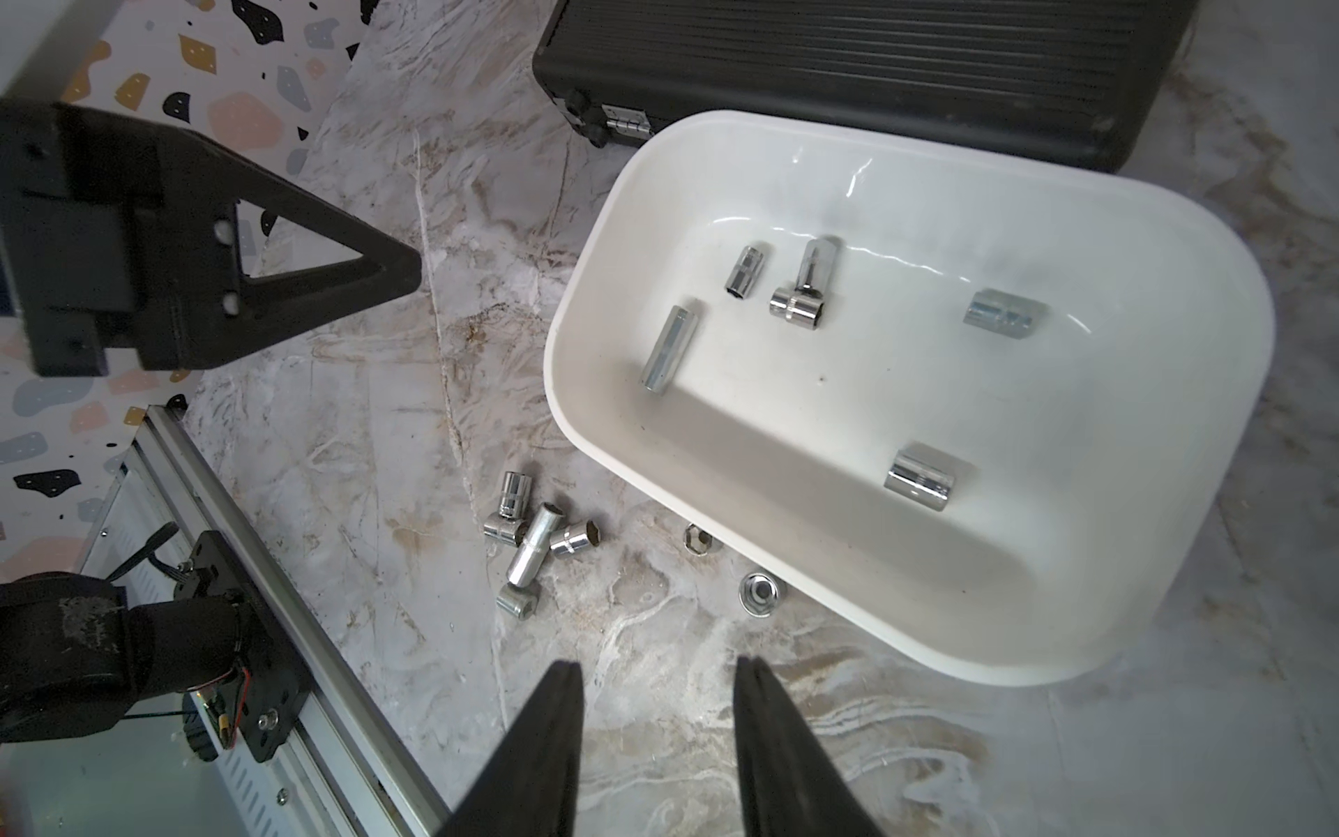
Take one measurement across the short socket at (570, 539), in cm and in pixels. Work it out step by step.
Actual size ≈ 3.0 cm
Opposite edges: (550, 547), (598, 530)
Apparent size = √((598 - 550)² + (547 - 530)²) = 51 px
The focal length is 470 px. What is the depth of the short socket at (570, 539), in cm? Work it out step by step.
Distance = focal length × actual size / apparent size = 470 × 3.0 / 51 = 27.6 cm
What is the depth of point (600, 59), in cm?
26.0
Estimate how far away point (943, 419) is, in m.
0.218
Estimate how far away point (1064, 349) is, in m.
0.203
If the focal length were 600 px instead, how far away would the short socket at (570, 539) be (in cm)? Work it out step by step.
Distance = focal length × actual size / apparent size = 600 × 3.0 / 51 = 35.3 cm
